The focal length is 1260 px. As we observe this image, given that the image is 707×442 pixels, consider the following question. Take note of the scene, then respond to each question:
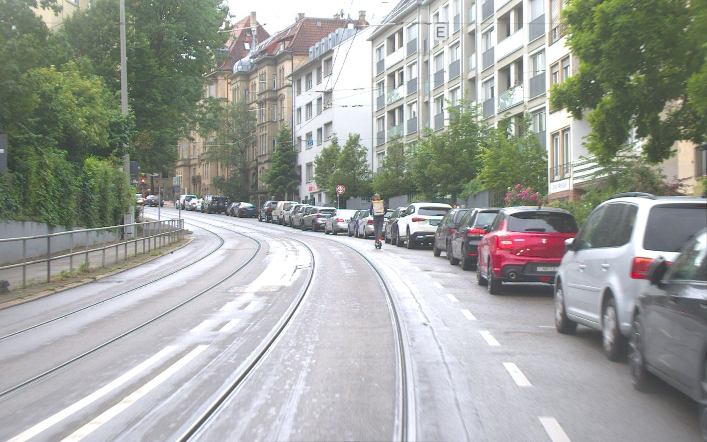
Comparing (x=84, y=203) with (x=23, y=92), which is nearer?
(x=23, y=92)

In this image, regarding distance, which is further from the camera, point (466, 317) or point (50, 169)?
point (50, 169)

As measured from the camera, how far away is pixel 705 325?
8009 millimetres

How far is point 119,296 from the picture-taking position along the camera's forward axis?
2111 cm

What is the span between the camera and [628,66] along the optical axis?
21.1 metres

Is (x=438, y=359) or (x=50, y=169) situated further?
(x=50, y=169)

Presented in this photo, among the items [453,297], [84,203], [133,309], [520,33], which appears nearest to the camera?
[133,309]

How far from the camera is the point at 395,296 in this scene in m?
20.2

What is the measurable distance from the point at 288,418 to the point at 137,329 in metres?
7.08

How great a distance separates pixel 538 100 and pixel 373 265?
114 feet

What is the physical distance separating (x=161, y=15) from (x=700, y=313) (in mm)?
73855

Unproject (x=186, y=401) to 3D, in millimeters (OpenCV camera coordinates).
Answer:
(-1260, 1405, 9666)

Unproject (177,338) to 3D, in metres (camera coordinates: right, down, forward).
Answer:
(-1.98, 1.38, 14.40)

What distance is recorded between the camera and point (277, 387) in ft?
34.1

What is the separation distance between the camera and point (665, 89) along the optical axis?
23.5m

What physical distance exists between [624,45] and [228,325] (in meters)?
8.84

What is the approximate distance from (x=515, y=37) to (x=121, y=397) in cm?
6110

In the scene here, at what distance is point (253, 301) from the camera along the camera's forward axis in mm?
19910

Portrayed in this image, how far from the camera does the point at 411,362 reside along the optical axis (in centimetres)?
1192

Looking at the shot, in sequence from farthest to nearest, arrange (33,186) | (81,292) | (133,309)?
(33,186) → (81,292) → (133,309)

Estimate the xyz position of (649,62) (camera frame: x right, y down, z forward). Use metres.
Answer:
(5.03, -2.57, 21.28)

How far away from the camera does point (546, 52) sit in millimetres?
61862

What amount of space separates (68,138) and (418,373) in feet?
96.3
